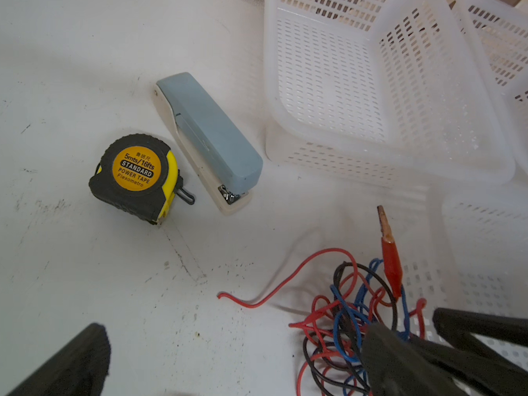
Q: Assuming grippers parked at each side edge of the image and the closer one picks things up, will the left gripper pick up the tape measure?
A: Yes
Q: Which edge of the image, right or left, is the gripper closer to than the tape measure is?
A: Right
